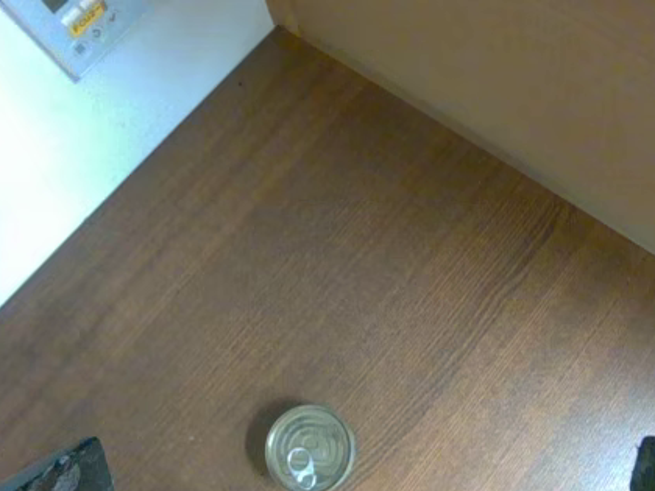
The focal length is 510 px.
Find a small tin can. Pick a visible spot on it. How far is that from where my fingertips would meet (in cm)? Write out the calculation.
Where the fingertips would meet: pixel (373, 464), depth ≈ 9.5 cm
Small tin can: pixel (311, 451), depth ≈ 43.5 cm
Forward = object depth - fingertip depth = 43.5 - 9.5 = 34.0 cm
Right of the fingertips ≈ -5.4 cm
Down from the fingertips ≈ 11.4 cm
Straight-line distance = √(forward² + right² + down²) = √(34.0² + (-5.4)² + 11.4²) = 36.3 cm
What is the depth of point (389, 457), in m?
0.458
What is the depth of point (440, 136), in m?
0.555
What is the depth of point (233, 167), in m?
0.564
